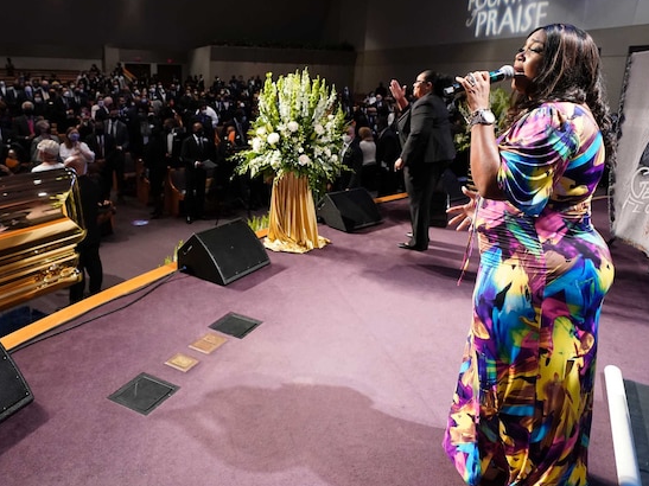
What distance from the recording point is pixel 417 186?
521cm

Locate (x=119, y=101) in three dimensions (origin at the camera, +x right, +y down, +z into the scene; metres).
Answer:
(-5.71, -3.94, 13.16)

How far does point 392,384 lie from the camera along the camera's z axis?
9.77 feet

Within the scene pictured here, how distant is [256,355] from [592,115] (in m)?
2.17

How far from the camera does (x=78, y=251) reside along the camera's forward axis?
150 inches

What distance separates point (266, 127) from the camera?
466cm

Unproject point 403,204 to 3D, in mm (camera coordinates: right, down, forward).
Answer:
(1102, -565, 7361)

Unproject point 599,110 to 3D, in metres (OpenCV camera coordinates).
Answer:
(0.92, -0.45, 1.81)

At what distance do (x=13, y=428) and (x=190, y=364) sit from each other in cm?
96

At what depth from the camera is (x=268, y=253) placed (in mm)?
4908

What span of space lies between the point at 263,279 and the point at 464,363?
2356 millimetres

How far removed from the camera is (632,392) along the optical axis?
10.3 feet

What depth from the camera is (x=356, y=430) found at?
2559 mm

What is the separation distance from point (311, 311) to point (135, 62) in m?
22.2

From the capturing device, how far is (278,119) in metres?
4.64

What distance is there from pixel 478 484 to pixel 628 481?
621 millimetres

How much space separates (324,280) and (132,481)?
2.51 meters

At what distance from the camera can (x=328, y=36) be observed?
1023 inches

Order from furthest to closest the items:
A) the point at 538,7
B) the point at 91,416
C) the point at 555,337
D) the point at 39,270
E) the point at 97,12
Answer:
1. the point at 97,12
2. the point at 538,7
3. the point at 39,270
4. the point at 91,416
5. the point at 555,337

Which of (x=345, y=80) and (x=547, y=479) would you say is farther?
(x=345, y=80)

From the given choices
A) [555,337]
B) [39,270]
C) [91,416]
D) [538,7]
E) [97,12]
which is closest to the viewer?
[555,337]

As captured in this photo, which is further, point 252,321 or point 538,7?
point 538,7
